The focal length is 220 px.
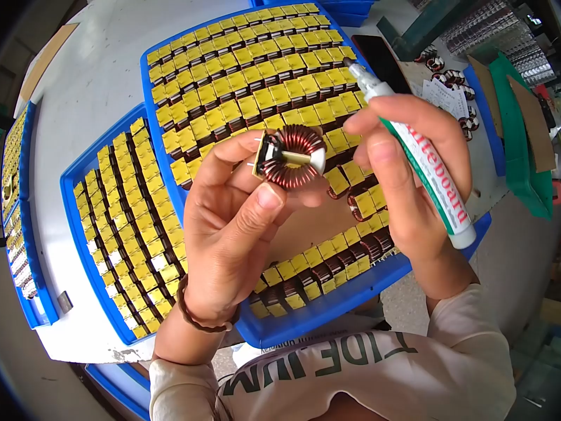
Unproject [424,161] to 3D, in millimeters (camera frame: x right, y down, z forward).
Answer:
(69, -24, 87)

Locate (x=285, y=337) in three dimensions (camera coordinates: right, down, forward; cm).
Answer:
(0.3, 14.4, 21.6)

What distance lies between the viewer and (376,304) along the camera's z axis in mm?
387

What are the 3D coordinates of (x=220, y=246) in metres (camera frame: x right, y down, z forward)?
(-0.035, 0.020, 0.121)

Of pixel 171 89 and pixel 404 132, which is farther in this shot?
pixel 171 89

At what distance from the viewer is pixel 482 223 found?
54.9cm

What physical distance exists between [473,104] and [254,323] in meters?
0.679

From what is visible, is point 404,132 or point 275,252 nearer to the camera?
point 404,132

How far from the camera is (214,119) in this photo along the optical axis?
210 mm

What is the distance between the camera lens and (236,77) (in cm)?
21.1

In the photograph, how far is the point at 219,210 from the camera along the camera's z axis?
0.455ft

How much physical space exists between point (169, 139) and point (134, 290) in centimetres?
21.1

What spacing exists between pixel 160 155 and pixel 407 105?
0.233 meters

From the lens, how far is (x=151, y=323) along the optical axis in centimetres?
24.1

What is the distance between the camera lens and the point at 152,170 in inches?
9.70

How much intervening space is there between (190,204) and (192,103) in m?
0.142

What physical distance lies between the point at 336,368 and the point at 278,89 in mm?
315

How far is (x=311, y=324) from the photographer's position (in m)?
0.221

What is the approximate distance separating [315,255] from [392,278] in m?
0.101

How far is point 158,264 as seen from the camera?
0.247m
